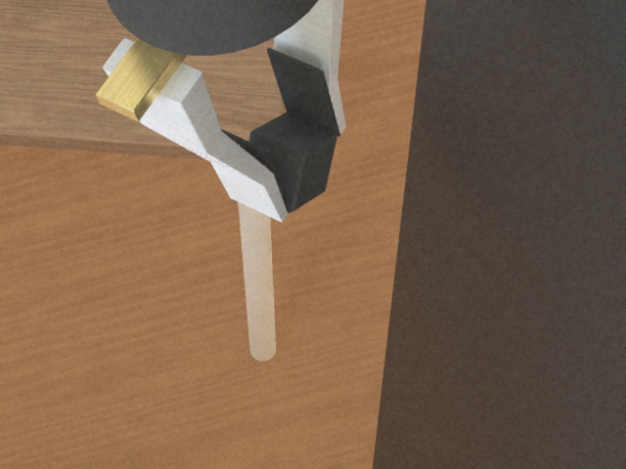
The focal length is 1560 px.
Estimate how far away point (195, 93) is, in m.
0.46
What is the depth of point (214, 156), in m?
0.49
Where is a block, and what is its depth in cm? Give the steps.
Location: (297, 155)
Edge pixels: (280, 115), (323, 191)
Span in pixels = √((323 - 280)² + (191 - 115)²) = 87 px
Actual span ≈ 3.2 cm
Distance from the camera = focal length × actual span / span in pixels = 1560 × 3.2 / 87 = 57.4 cm
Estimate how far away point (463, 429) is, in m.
0.60
